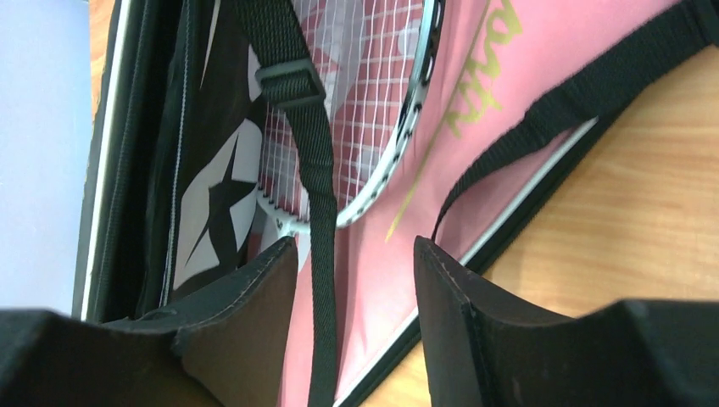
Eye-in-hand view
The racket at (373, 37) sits 4.1 inches from the gripper's fingertips.
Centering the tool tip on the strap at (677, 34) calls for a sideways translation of 4.1 inches right.
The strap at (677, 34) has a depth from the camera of 4.4 inches.
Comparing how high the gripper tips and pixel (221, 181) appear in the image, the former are lower.
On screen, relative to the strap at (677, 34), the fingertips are lower.
